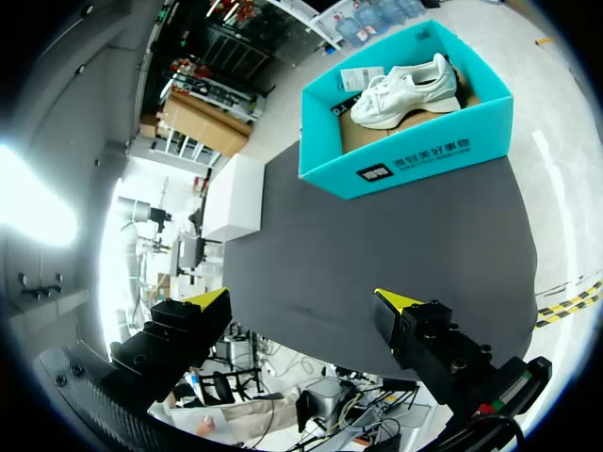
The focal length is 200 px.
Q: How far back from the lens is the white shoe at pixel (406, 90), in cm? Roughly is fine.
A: 29 cm.
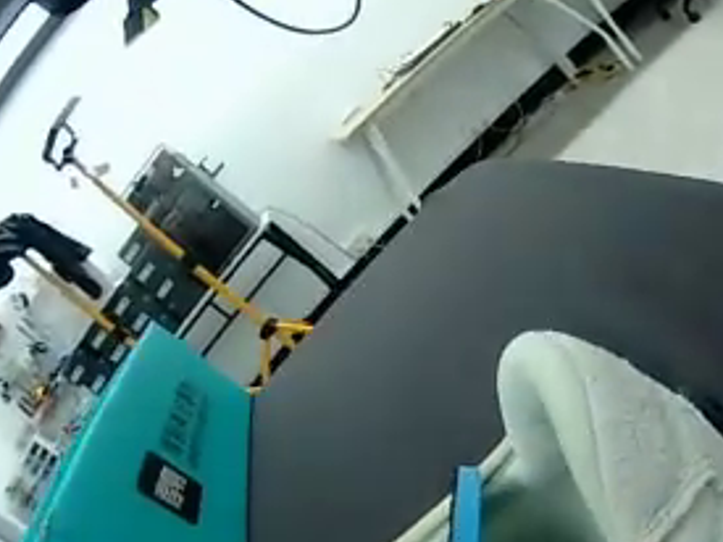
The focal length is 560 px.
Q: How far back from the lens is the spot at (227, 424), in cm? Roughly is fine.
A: 56 cm.
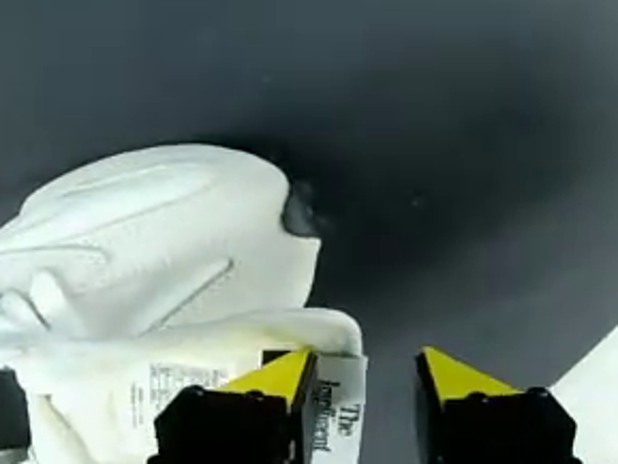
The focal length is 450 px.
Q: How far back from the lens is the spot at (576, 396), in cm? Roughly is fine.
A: 133 cm.
